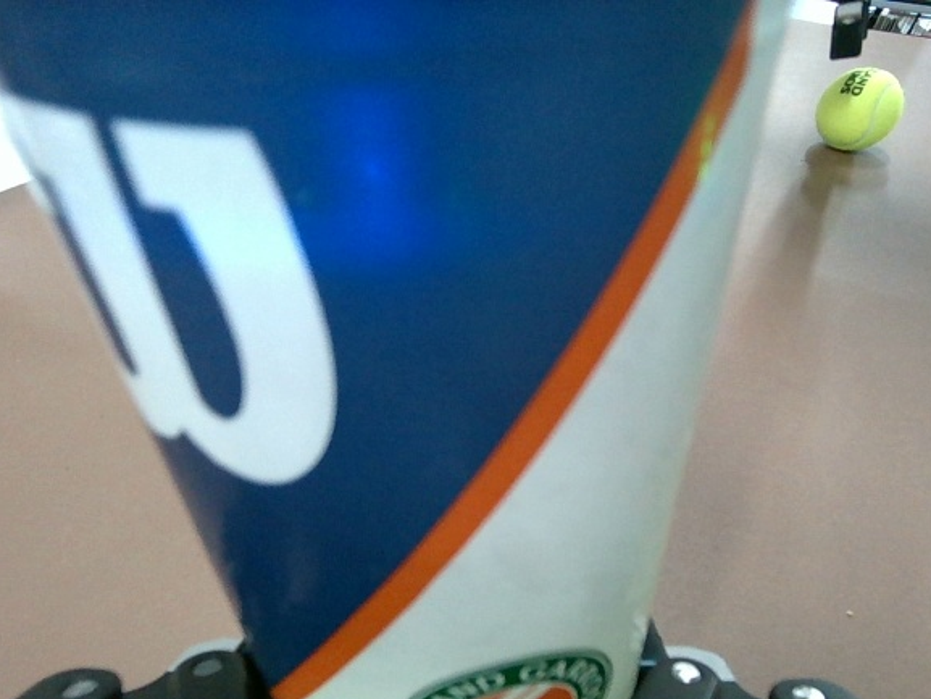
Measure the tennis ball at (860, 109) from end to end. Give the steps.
Physical size ~ 7.2 cm
Edges: (860, 68), (860, 149)
Size in the image = 149 - 68 = 81 px
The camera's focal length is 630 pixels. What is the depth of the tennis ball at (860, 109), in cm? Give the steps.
Depth = focal length * physical size / size in the image = 630 * 7.2 / 81 = 56.0 cm
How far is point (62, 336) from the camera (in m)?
0.33
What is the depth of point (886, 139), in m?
0.61
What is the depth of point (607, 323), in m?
0.06
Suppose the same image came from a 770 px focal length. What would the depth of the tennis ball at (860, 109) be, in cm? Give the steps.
Depth = focal length * physical size / size in the image = 770 * 7.2 / 81 = 68.4 cm
